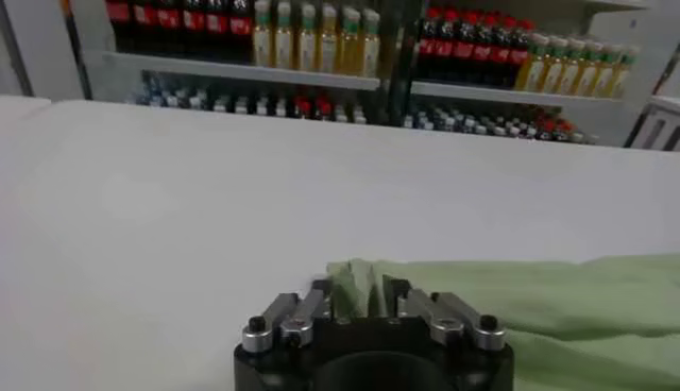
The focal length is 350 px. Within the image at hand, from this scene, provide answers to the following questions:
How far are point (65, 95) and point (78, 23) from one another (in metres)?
0.91

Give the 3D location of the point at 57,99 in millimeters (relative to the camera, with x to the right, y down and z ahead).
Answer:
(-1386, -499, 1704)

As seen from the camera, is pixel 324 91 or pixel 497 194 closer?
pixel 497 194

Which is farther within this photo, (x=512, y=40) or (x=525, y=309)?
(x=512, y=40)

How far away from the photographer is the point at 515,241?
1.132 ft

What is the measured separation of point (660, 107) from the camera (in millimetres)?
1196

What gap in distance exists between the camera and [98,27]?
1.08 meters

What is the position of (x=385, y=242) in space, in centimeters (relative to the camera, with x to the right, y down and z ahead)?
(4.1, 3.8, 32.0)

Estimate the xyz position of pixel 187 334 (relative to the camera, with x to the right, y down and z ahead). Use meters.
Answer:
(-0.096, 0.083, 0.218)

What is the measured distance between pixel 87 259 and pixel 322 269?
0.18 meters

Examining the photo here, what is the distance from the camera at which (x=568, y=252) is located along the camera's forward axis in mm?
340

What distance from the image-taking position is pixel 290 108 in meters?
1.32

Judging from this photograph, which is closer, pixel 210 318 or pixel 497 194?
pixel 210 318

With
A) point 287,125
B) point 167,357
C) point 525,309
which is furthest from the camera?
point 287,125

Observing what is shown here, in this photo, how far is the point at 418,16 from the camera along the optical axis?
1059 millimetres

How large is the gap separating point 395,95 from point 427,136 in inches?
26.02

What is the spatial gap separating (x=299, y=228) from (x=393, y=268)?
0.10m

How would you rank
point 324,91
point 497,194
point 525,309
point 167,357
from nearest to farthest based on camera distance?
point 167,357 → point 525,309 → point 497,194 → point 324,91

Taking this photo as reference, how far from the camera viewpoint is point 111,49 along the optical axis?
3.647ft

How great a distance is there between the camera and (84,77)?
1.05 meters

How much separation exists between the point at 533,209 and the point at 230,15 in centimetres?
108.2

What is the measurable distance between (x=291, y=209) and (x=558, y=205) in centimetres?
31.9

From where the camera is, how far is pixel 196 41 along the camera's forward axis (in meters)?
1.13
